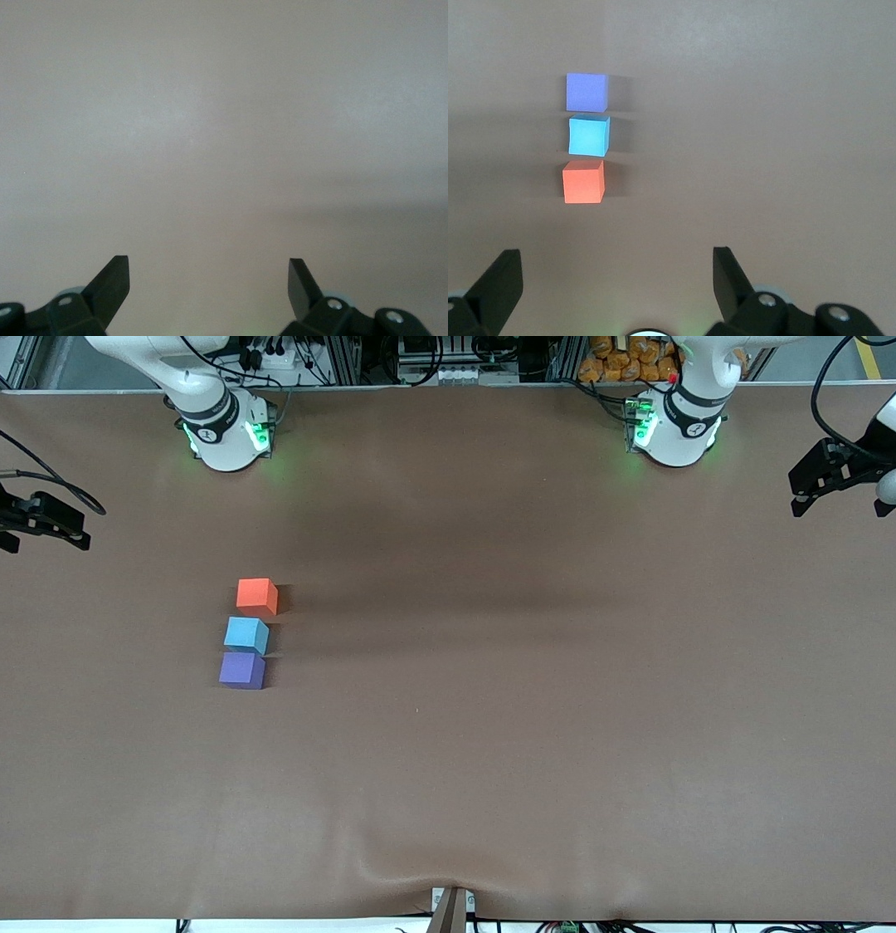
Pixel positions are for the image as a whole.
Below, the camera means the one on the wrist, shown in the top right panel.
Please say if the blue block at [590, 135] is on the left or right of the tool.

Left.

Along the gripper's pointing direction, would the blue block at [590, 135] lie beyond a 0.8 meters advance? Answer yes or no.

No.

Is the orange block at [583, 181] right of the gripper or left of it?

Left.

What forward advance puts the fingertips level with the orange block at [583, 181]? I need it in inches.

15.3 inches.

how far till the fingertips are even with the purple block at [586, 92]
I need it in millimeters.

370 millimeters.

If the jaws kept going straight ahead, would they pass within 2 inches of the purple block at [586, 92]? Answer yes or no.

No.

